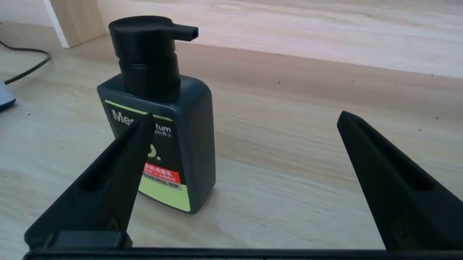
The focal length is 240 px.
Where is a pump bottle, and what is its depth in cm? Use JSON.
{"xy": [163, 137], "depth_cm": 14.7}
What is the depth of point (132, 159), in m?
0.096
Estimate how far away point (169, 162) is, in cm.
15.8
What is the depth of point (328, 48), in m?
0.405
